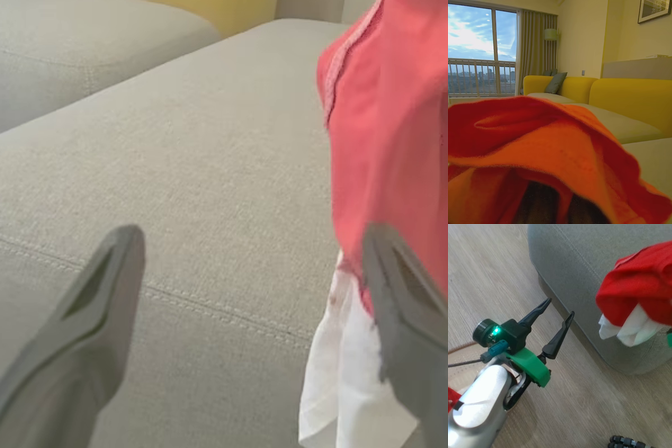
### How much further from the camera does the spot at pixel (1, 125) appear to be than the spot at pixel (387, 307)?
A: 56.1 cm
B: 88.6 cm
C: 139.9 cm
B: 88.6 cm

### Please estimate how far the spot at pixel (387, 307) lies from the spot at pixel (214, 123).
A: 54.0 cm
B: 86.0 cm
A: 54.0 cm

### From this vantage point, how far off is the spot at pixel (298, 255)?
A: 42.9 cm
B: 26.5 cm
A: 42.9 cm

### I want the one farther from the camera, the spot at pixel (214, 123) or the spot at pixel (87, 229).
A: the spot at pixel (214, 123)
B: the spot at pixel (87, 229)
A: the spot at pixel (214, 123)

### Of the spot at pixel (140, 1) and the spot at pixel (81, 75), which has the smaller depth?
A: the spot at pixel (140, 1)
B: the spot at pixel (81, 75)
B: the spot at pixel (81, 75)

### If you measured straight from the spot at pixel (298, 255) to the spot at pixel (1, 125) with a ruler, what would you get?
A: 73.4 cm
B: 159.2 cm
A: 73.4 cm

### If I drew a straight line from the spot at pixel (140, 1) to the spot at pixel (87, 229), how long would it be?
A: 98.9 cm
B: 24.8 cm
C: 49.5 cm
A: 98.9 cm

